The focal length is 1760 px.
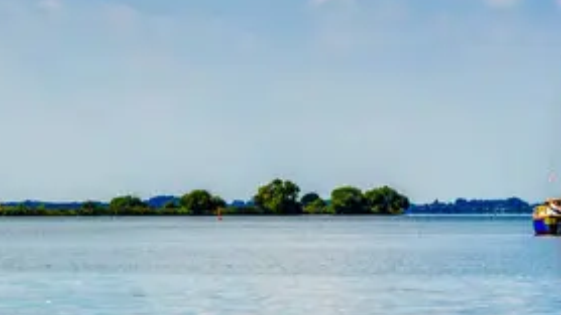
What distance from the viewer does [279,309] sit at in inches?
2829

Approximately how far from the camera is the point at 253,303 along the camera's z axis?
76.1 meters

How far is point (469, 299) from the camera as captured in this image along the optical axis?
78.8 meters

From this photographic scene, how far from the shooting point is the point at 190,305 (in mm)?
74729
